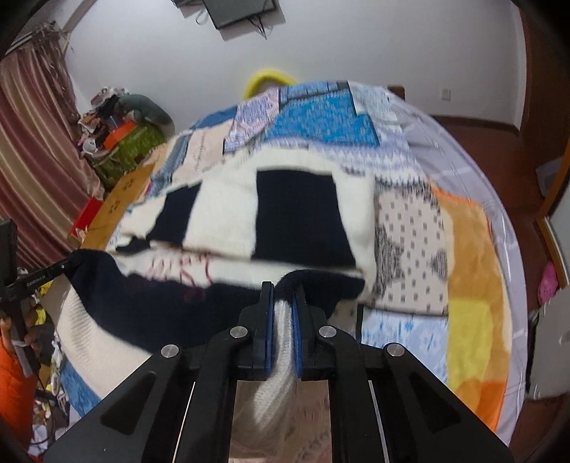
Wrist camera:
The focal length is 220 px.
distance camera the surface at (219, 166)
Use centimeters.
37.5 cm
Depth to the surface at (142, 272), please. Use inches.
9.9 in
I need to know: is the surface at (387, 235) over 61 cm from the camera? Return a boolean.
false
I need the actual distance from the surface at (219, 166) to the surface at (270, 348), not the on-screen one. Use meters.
0.361 m
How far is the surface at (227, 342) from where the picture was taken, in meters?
0.070 m
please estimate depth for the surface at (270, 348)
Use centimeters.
7.3 cm
